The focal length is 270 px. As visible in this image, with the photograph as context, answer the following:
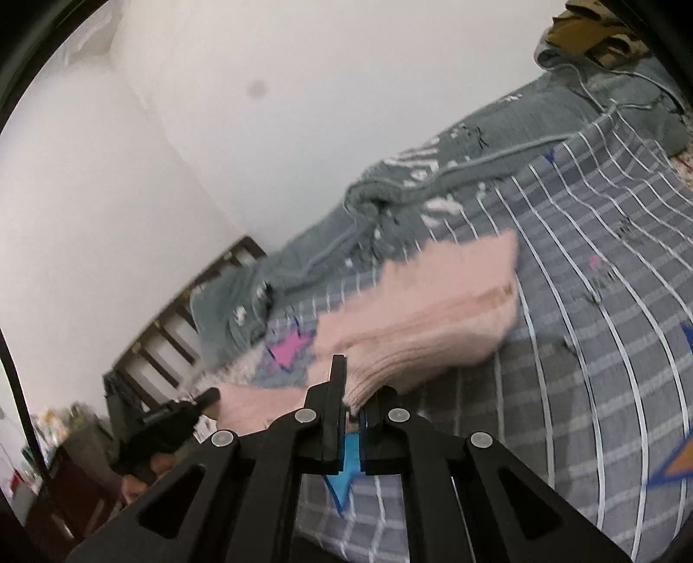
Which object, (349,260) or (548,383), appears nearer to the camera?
(548,383)

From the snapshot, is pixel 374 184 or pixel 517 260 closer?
pixel 517 260

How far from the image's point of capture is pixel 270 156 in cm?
101.5

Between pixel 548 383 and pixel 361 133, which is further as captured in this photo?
pixel 361 133

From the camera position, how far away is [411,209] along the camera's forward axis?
1.835ft

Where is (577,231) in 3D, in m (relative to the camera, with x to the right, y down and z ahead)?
(0.322, -0.093, 0.271)

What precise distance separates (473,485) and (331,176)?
3.553 feet

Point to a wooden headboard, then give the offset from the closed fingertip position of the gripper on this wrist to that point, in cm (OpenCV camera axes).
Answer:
(173,338), offset (-75.7, 14.4, 81.9)

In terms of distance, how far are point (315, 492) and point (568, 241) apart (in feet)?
1.57

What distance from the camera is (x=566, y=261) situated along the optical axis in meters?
0.26

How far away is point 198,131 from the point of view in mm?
1017

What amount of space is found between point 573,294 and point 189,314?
1.26 m

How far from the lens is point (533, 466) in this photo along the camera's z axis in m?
0.14

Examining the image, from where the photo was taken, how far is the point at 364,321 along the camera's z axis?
46.1 centimetres

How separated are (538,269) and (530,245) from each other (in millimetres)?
63

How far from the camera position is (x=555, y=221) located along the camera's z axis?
0.32 meters

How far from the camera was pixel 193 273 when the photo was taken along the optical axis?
1.09 metres

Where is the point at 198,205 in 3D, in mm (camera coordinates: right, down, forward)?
(-820, -485, 1204)
